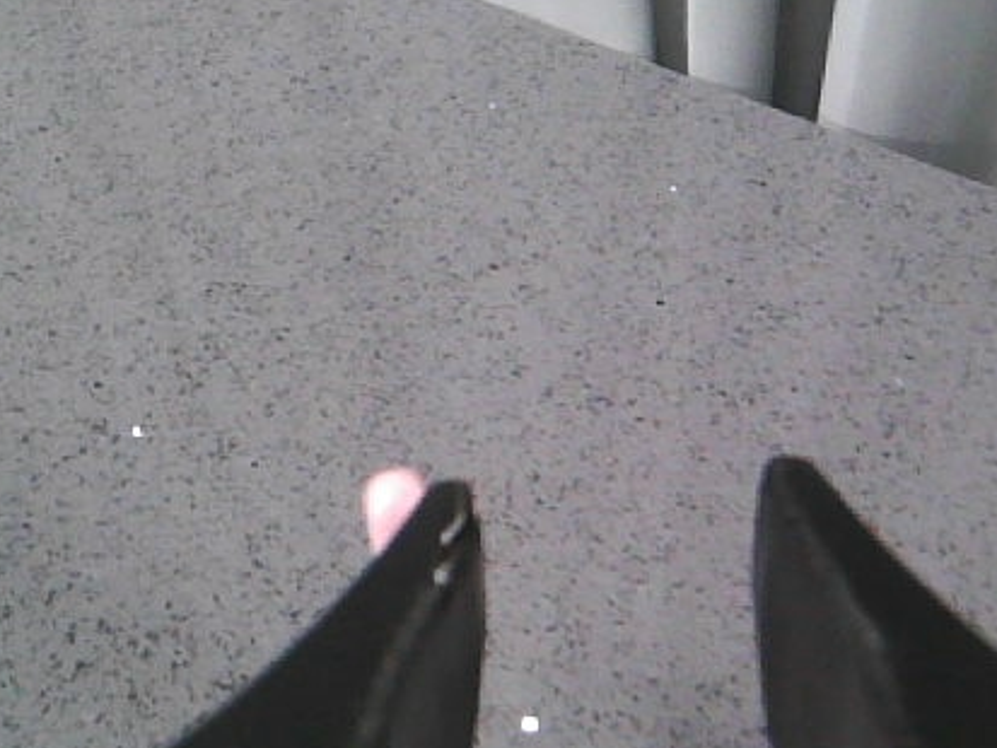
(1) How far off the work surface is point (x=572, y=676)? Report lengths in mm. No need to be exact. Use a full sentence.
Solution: Relative to the work surface, the height of point (x=572, y=676) is 0 mm.
